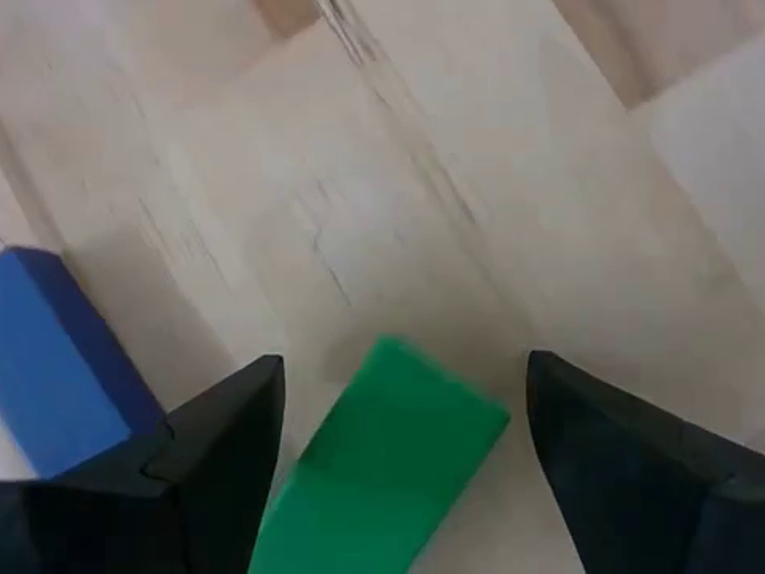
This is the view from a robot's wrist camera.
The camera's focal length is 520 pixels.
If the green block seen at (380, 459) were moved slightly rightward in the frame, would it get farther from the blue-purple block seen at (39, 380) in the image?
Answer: yes
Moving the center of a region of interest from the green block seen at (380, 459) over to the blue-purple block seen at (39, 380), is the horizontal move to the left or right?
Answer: left
